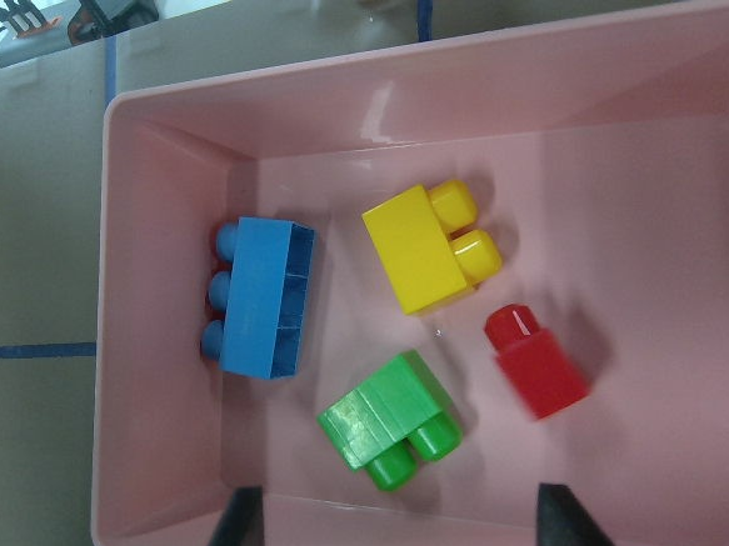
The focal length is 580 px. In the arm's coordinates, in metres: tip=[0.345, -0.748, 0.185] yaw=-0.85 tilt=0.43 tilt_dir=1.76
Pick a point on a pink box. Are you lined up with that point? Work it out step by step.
Pink box: pixel (595, 134)
Going straight down, the gripper lands at: (496, 436)
Error right in the image ≈ 0.062 m
Error up in the image ≈ 0.164 m
Image right, in the arm's axes = (cos(yaw), sin(yaw)) = (cos(-0.85), sin(-0.85)) = (0.660, -0.751)
Image up, in the arm's axes = (-sin(yaw), cos(yaw)) = (0.751, 0.660)
Move = error right × image right + error up × image up = 0.062 × (0.660, -0.751) + 0.164 × (0.751, 0.660) = (0.164, 0.062) m
New position = tip + move = (0.345, -0.748) + (0.164, 0.062) = (0.509, -0.686) m
Length of the move = √(0.164² + 0.062²) = 0.175 m
Lined up (within 0.02 m)? 0.175 ≥ 0.02, so no
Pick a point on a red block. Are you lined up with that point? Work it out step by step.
Red block: pixel (532, 359)
Going straight down, the gripper lands at: (496, 436)
Error right in the image ≈ 0.024 m
Error up in the image ≈ 0.043 m
Image right, in the arm's axes = (cos(yaw), sin(yaw)) = (cos(-0.85), sin(-0.85)) = (0.660, -0.751)
Image up, in the arm's axes = (-sin(yaw), cos(yaw)) = (0.751, 0.660)
Move = error right × image right + error up × image up = 0.024 × (0.660, -0.751) + 0.043 × (0.751, 0.660) = (0.048, 0.010) m
New position = tip + move = (0.345, -0.748) + (0.048, 0.010) = (0.393, -0.738) m
Length of the move = √(0.048² + 0.010²) = 0.049 m
Lined up (within 0.02 m)? 0.049 ≥ 0.02, so no
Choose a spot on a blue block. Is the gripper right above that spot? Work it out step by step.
Blue block: pixel (261, 294)
Going straight down, the gripper lands at: (496, 436)
Error right in the image ≈ -0.129 m
Error up in the image ≈ 0.084 m
Image right, in the arm's axes = (cos(yaw), sin(yaw)) = (cos(-0.85), sin(-0.85)) = (0.660, -0.751)
Image up, in the arm's axes = (-sin(yaw), cos(yaw)) = (0.751, 0.660)
Move = error right × image right + error up × image up = -0.129 × (0.660, -0.751) + 0.084 × (0.751, 0.660) = (-0.022, 0.152) m
New position = tip + move = (0.345, -0.748) + (-0.022, 0.152) = (0.323, -0.596) m
Length of the move = √((-0.022)² + 0.152²) = 0.154 m
Lined up (within 0.02 m)? 0.154 ≥ 0.02, so no
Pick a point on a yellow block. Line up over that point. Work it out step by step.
Yellow block: pixel (432, 268)
Going straight down, the gripper lands at: (496, 436)
Error right in the image ≈ -0.025 m
Error up in the image ≈ 0.093 m
Image right, in the arm's axes = (cos(yaw), sin(yaw)) = (cos(-0.85), sin(-0.85)) = (0.660, -0.751)
Image up, in the arm's axes = (-sin(yaw), cos(yaw)) = (0.751, 0.660)
Move = error right × image right + error up × image up = -0.025 × (0.660, -0.751) + 0.093 × (0.751, 0.660) = (0.053, 0.080) m
New position = tip + move = (0.345, -0.748) + (0.053, 0.080) = (0.398, -0.668) m
Length of the move = √(0.053² + 0.080²) = 0.096 m
Lined up before the move (within 0.02 m)? 0.096 ≥ 0.02, so no
